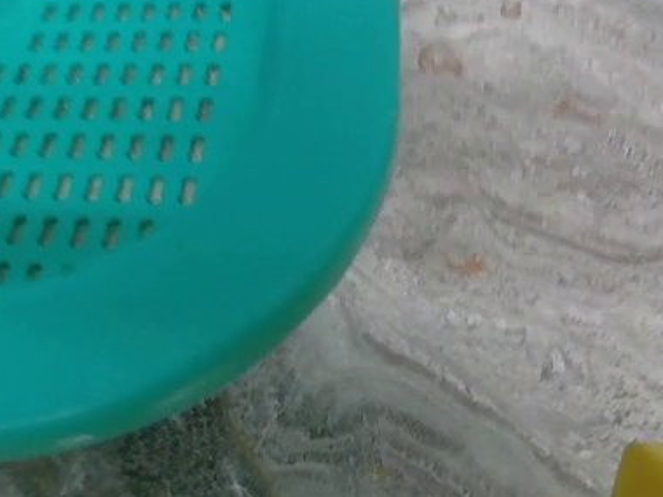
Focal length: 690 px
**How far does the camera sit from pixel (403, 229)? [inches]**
Around 7.1 in.

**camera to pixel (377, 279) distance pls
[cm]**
Around 17.2 cm.

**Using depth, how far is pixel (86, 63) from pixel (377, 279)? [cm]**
Around 11.9 cm.

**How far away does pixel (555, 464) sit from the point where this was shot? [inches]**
Around 5.8 in.

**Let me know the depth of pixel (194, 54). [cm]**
Around 21.4 cm.

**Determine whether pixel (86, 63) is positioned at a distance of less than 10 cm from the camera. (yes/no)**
No.

